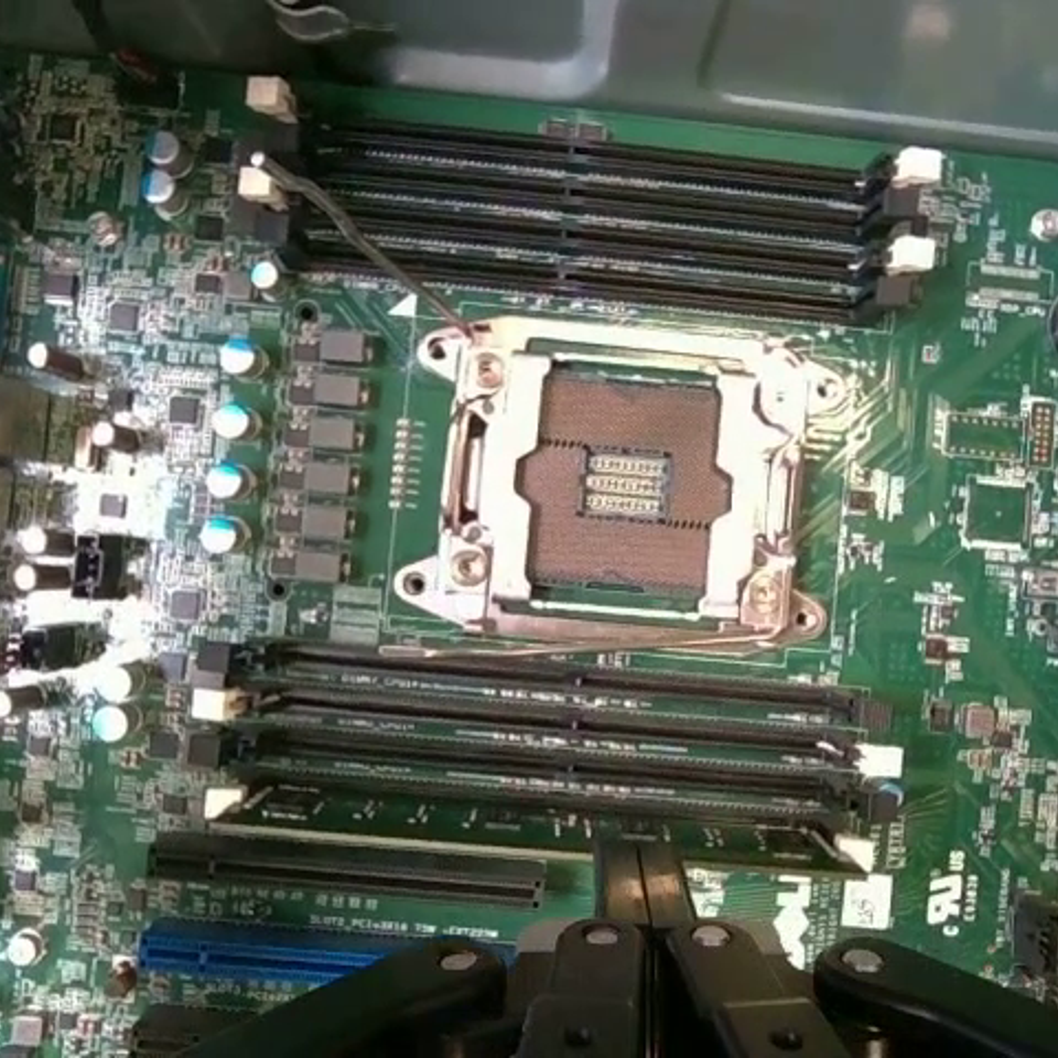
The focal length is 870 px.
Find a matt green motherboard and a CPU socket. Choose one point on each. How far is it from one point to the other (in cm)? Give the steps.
Matt green motherboard: pixel (737, 512), depth ≈ 20.6 cm
CPU socket: pixel (624, 483), depth ≈ 20.9 cm
Difference in the image plane ≈ 2.7 cm
Depth difference = 20.9 - 20.6 = 0.3 cm
Distance = √(difference in the image plane² + depth difference²) = √(2.7² + 0.3²) = 2.7 cm
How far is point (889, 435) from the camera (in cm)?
21.2
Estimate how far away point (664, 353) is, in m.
0.212
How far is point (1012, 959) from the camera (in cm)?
21.0
